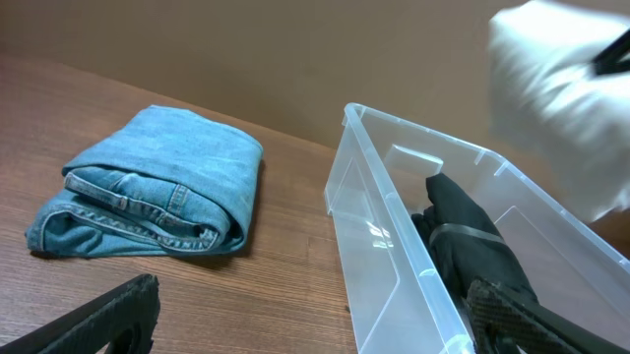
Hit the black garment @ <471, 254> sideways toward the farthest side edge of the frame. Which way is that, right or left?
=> left
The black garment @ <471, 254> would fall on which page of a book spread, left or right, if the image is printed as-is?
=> right
